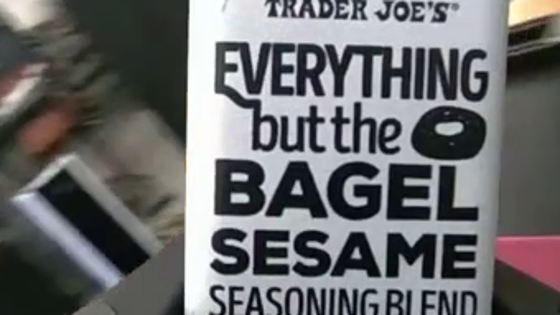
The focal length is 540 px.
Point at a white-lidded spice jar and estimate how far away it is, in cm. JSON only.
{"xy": [343, 155], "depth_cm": 6.6}
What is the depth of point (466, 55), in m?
0.066
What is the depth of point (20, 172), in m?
3.214
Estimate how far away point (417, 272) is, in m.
0.067
